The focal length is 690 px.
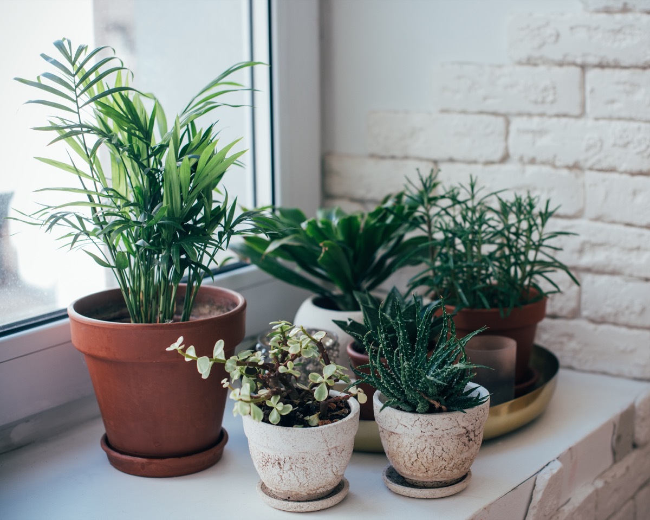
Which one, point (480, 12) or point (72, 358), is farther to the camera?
point (480, 12)

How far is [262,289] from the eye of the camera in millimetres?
1266

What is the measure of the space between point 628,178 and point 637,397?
35 cm

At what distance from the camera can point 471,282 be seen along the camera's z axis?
1053 mm

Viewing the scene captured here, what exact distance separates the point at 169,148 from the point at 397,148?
616 millimetres

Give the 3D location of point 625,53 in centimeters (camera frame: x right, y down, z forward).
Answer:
(46, -32, 106)

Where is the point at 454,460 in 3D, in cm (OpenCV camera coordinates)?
(14, 22, 77)

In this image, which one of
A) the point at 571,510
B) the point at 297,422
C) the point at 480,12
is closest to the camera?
the point at 297,422

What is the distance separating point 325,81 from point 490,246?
464 mm

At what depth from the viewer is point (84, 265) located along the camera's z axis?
102 cm

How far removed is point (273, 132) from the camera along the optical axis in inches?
50.6

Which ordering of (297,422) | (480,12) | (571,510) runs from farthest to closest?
(480,12) > (571,510) > (297,422)

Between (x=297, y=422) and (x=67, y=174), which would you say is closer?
(x=297, y=422)

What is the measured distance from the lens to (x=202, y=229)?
32.0 inches

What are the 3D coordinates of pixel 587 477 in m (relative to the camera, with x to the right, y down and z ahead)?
(0.38, 0.32, 1.00)

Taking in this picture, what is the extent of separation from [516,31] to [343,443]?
2.48ft

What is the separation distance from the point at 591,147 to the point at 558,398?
16.1 inches

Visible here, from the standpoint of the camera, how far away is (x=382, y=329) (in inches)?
31.5

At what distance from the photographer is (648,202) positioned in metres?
1.09

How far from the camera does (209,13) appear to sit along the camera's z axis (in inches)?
46.1

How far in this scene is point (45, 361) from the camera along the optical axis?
36.7 inches

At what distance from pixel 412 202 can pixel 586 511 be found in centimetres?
54
